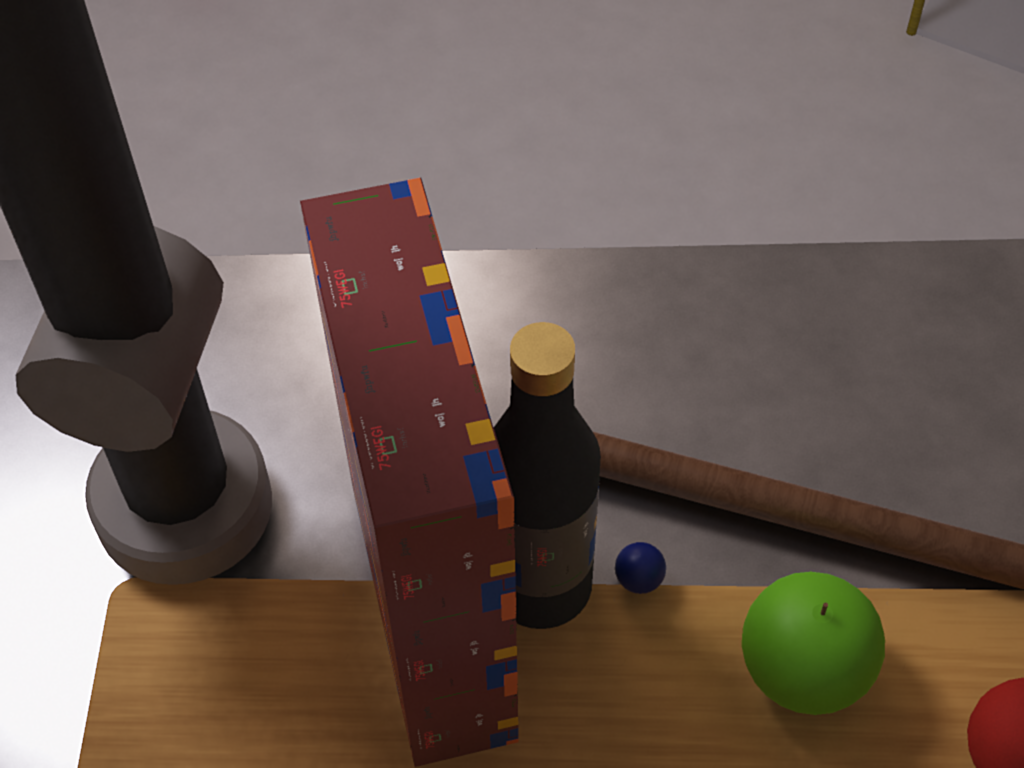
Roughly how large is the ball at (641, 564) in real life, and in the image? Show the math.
Actual span: about 2.9 cm
Endpoints: (641, 542), (641, 593)
Apparent span = 593 - 542 = 51 px
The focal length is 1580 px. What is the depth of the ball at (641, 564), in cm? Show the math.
Depth = focal length * actual span / apparent span = 1580 * 2.9 / 51 = 89.8 cm
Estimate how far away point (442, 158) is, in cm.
205.4
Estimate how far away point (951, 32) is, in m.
2.16
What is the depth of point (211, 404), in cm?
98.8
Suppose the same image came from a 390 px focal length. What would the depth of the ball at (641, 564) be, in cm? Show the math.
Depth = focal length * actual span / apparent span = 390 * 2.9 / 51 = 22.2 cm
